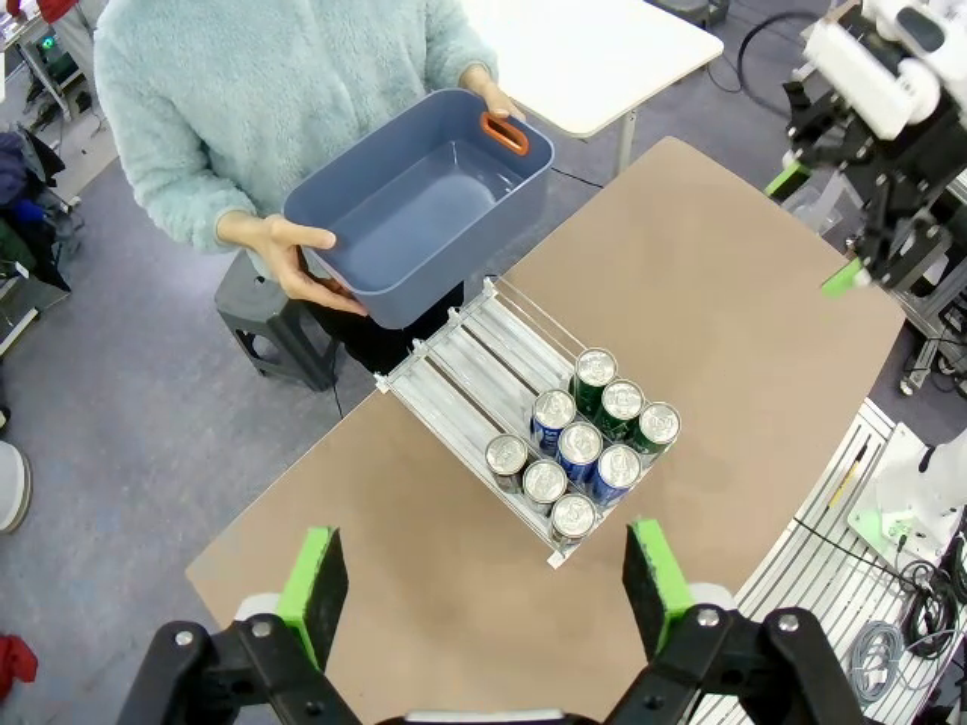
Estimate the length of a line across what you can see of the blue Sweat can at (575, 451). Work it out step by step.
Actual size: about 4.7 cm
Edges: (558, 444), (596, 459)
Apparent size = sqrt((596 - 558)^2 + (459 - 444)^2) = 41 px
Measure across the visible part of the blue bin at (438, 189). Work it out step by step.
Actual size: about 29.4 cm
Edges: (331, 273), (519, 123)
Apparent size = sqrt((519 - 331)^2 + (273 - 123)^2) = 241 px
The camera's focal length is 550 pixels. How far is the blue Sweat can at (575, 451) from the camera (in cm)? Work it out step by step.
Distance = focal length * actual size / apparent size = 550 * 4.7 / 41 = 63.0 cm
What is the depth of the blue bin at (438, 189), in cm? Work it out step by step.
Distance = focal length * actual size / apparent size = 550 * 29.4 / 241 = 67.1 cm
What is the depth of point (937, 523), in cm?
67.2
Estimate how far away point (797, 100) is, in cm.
225.1
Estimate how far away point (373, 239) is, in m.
0.663
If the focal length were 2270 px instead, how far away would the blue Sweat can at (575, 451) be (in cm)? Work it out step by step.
Distance = focal length * actual size / apparent size = 2270 * 4.7 / 41 = 260.2 cm
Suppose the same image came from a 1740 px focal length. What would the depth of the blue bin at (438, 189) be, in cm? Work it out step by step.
Distance = focal length * actual size / apparent size = 1740 * 29.4 / 241 = 212.3 cm
